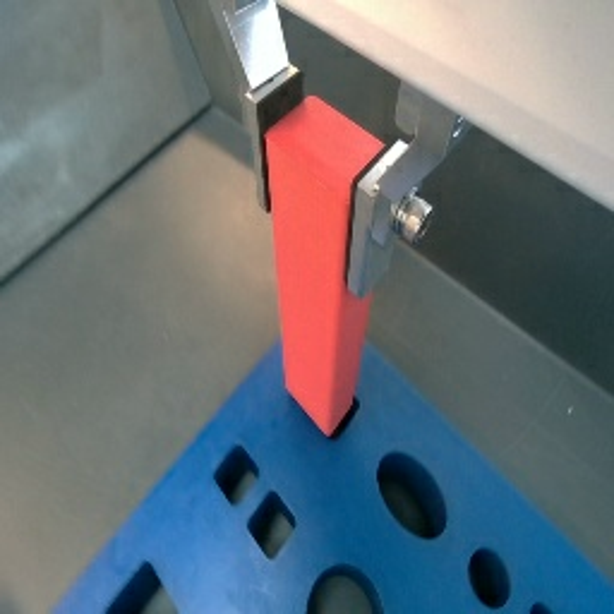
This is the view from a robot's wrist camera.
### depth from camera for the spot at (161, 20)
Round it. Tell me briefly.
It's about 18 inches away.

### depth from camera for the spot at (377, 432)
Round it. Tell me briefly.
It's about 10 inches away.

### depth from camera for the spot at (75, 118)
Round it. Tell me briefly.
It's about 16 inches away.

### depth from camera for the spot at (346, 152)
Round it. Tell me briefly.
It's about 5 inches away.

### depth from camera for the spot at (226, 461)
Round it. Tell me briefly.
It's about 10 inches away.

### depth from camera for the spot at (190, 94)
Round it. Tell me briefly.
It's about 18 inches away.

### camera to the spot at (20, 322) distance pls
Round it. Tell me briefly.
That's 14 inches.

